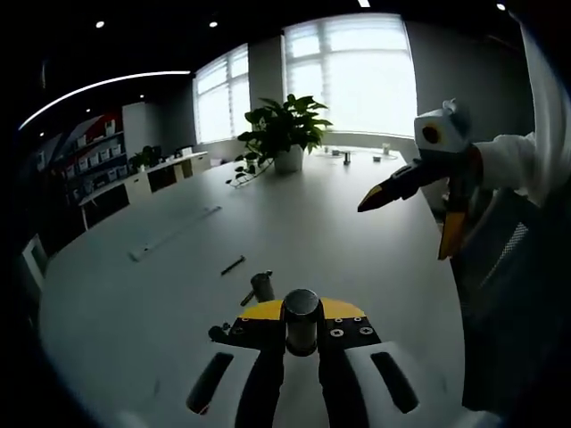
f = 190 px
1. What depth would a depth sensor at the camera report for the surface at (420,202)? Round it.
0.48 m
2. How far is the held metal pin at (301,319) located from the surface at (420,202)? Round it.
0.54 m
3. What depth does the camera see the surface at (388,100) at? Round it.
1.77 m
